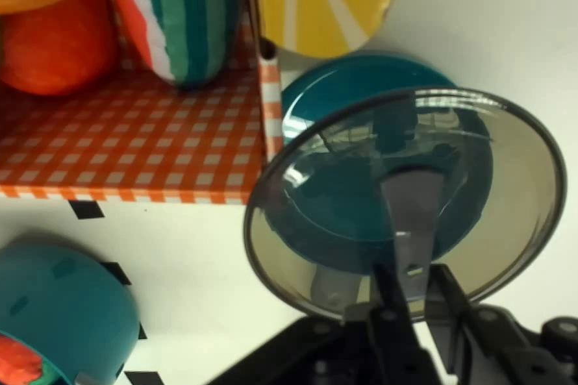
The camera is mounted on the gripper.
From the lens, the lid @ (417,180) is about 15.0 cm away.
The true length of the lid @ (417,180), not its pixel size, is 10.5 cm.
